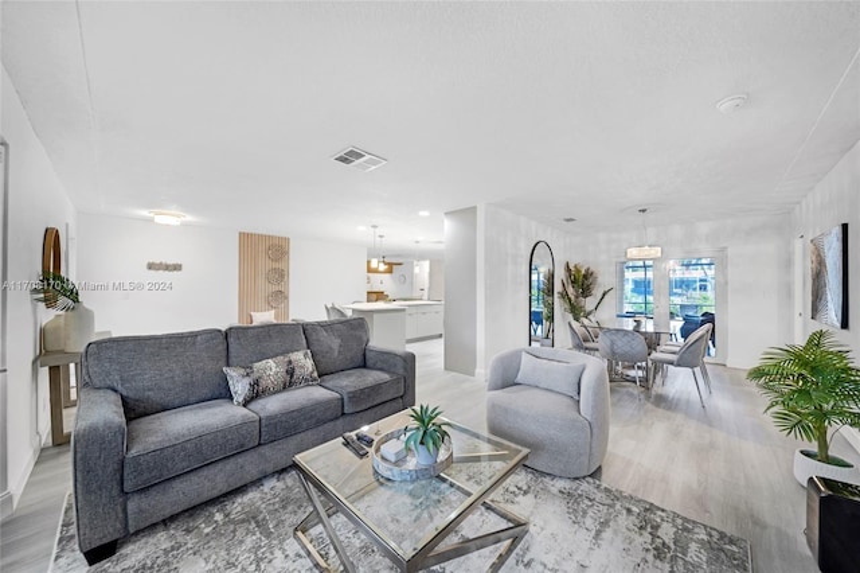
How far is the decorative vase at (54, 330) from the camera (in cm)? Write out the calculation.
Edges: (55, 314), (55, 351)
Physical size ≈ 30.3 cm
Apparent size = 351 - 314 = 37 px
Focal length ≈ 330 px
Distance from the camera = focal length · physical size / apparent size = 330 · 30.3 / 37 = 270.2 cm
